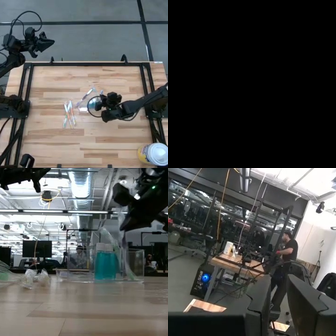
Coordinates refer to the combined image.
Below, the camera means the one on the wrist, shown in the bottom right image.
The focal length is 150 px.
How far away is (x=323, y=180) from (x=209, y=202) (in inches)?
130.18

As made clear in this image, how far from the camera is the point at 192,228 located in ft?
15.593

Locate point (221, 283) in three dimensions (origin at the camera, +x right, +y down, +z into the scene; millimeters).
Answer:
(-595, 632, 3091)

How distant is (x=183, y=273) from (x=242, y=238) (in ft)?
6.785

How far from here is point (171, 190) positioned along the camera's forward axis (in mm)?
4735

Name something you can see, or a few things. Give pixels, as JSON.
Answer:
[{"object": "person", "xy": [290, 249]}]

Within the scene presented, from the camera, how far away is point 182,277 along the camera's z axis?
320.1 centimetres

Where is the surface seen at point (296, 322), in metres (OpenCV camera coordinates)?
(0.024, 0.039, 0.081)

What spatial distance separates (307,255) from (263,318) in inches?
213.15

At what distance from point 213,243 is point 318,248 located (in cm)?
344.6

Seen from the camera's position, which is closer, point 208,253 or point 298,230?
point 208,253

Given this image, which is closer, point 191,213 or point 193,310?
point 193,310

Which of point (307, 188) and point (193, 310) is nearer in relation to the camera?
point (193, 310)

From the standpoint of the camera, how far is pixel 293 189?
15.680 ft

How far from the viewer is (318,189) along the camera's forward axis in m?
4.138

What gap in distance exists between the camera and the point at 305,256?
5.129 m

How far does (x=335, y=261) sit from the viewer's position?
441.9 cm

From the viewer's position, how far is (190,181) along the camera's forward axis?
469.9 centimetres
